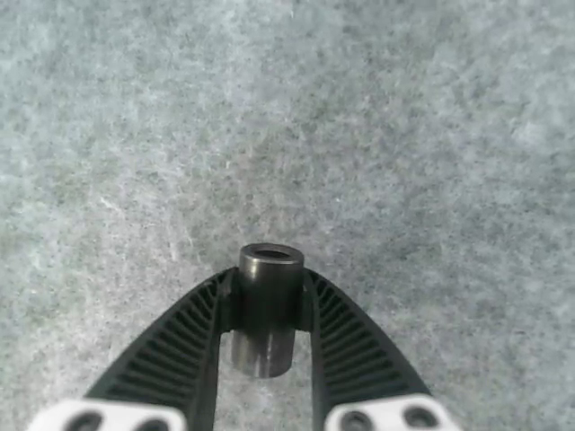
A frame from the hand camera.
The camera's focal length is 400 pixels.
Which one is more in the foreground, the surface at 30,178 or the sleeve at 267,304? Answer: the sleeve at 267,304
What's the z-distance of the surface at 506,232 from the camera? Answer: about 13.1 cm
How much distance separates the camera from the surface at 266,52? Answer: about 14.3 cm
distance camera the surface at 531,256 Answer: about 13.0 cm
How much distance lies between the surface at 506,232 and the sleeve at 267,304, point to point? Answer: about 8.0 cm
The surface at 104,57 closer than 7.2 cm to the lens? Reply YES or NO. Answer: NO
